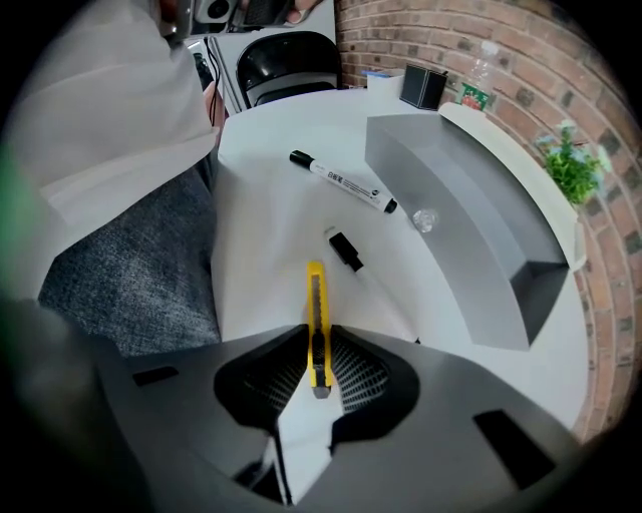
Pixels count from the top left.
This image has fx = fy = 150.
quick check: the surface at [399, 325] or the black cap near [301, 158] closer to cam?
The surface at [399, 325] is closer.
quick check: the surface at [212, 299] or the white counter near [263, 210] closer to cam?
The surface at [212, 299] is closer.
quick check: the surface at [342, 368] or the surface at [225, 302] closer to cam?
The surface at [342, 368] is closer.
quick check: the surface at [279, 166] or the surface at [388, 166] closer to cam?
The surface at [388, 166] is closer.
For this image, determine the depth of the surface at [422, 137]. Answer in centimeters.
About 14.3 cm.
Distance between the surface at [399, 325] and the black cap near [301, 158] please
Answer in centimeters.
I get 19.5 cm.
